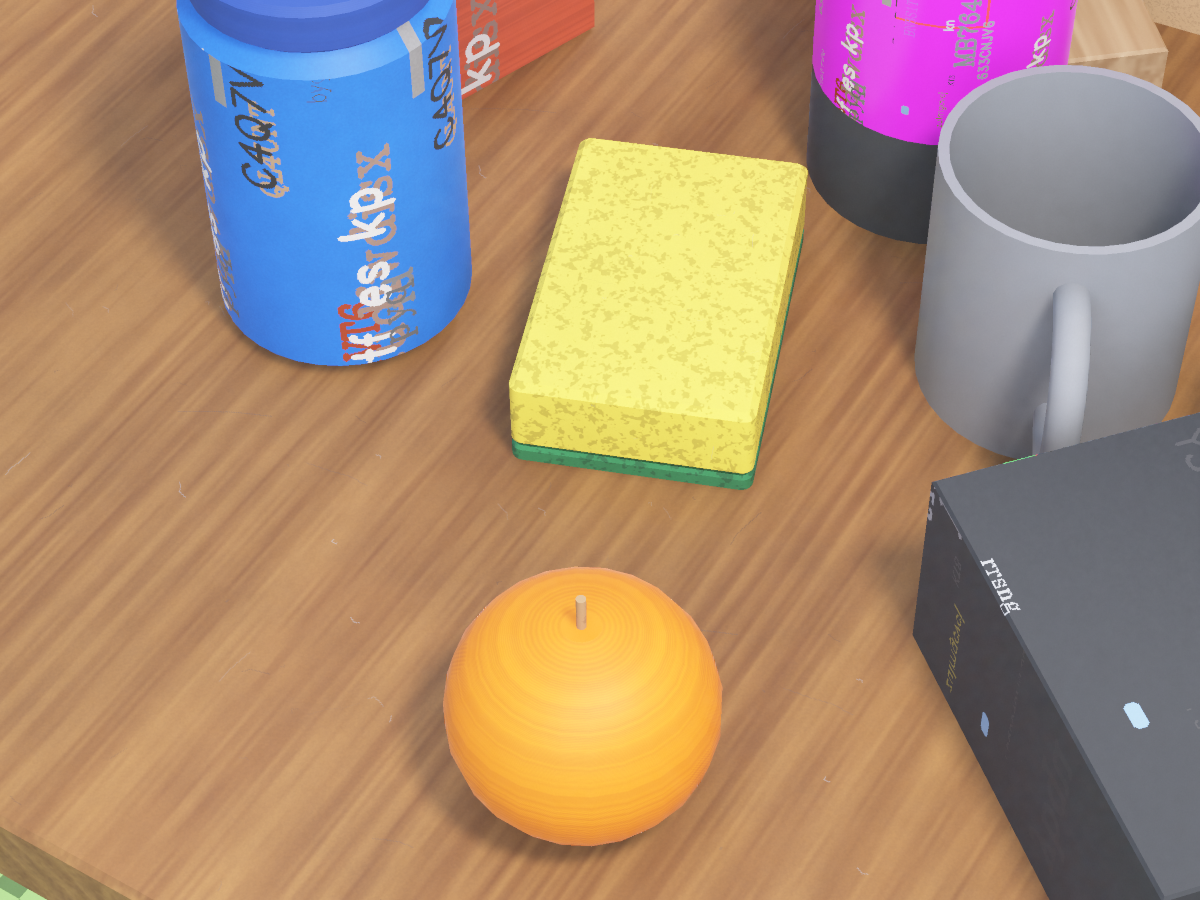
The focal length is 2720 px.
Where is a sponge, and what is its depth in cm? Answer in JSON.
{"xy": [660, 314], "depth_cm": 76.1}
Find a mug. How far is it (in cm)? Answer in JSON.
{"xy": [1056, 297], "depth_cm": 70.9}
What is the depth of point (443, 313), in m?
0.79
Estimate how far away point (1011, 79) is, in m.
0.75
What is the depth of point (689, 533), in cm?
74.7
